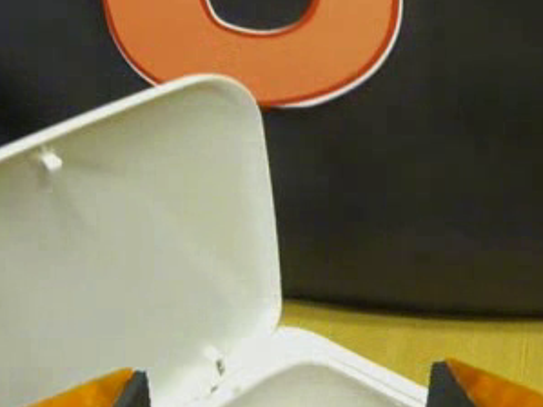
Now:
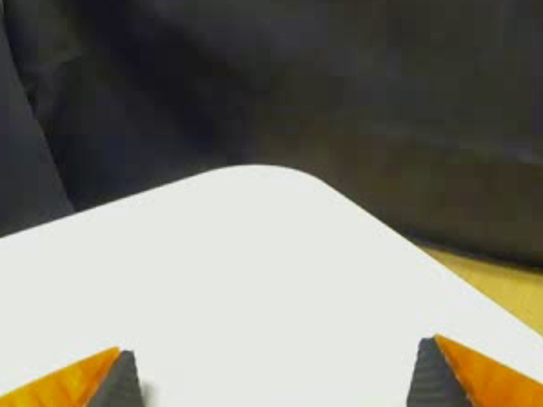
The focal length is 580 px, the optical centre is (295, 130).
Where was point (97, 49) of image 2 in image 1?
hidden
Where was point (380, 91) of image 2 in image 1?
[326, 205]
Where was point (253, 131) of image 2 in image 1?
hidden
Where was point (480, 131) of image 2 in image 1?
[419, 228]
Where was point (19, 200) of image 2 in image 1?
out of view
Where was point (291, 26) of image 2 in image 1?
hidden
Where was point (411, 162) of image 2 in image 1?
[361, 257]
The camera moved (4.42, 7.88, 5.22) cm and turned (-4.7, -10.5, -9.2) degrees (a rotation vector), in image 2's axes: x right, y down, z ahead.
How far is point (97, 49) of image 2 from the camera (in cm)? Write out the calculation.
In image 1: hidden, so can't triangulate
Estimated depth ~ 61.1 cm
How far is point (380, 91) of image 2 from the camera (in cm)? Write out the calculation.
In image 1: (326, 205)
Lens distortion: too large to triangulate
Estimated depth ~ 44.5 cm
